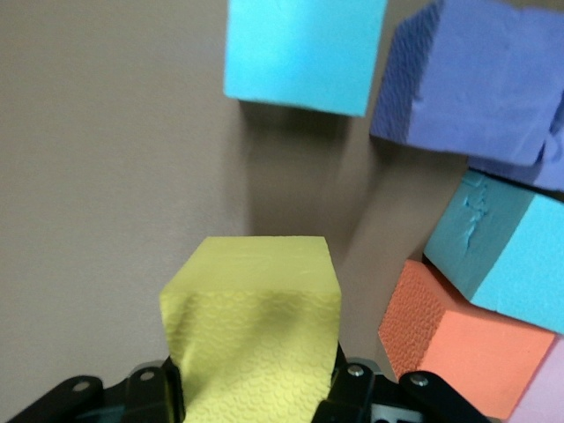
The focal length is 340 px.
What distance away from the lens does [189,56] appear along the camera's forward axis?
188 mm

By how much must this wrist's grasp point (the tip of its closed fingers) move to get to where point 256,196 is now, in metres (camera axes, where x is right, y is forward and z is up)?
(-0.007, 0.049, 0.070)

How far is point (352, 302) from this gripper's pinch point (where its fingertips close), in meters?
0.094

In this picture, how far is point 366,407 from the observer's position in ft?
0.291

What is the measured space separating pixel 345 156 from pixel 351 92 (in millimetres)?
71

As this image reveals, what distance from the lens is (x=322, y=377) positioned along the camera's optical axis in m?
0.114

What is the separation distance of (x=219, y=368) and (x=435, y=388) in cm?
6.8

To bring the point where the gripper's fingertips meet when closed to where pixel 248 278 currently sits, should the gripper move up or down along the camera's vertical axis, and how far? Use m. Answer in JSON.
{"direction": "up", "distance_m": 0.037}

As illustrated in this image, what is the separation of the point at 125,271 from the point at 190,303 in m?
0.144

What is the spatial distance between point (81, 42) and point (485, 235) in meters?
0.240

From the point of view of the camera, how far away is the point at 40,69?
19.0 centimetres

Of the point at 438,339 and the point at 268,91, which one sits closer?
the point at 268,91

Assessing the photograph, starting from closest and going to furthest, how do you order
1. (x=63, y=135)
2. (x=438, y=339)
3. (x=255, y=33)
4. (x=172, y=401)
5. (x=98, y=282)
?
1. (x=172, y=401)
2. (x=255, y=33)
3. (x=438, y=339)
4. (x=63, y=135)
5. (x=98, y=282)

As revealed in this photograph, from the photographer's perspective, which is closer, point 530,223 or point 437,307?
point 530,223

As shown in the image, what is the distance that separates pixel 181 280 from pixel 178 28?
0.466 feet

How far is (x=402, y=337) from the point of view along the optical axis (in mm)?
209

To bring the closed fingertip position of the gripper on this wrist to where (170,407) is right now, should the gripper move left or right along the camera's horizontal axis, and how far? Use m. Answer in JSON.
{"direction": "left", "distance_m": 0.020}

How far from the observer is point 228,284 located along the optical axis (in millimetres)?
114

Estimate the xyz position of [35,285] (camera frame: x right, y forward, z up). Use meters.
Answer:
(-0.172, 0.234, -0.051)

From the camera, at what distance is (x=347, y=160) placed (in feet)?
0.677

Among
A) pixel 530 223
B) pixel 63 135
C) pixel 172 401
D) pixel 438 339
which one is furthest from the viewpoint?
pixel 63 135

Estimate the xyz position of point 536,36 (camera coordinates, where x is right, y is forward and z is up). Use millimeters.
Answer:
(98, 131, 68)

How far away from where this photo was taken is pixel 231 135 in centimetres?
20.2

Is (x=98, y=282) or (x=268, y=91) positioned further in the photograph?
(x=98, y=282)

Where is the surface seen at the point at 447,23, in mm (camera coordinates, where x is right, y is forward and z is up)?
(62, 129, 72)

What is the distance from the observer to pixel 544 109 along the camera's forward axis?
0.140 m

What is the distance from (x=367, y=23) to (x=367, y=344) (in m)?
0.209
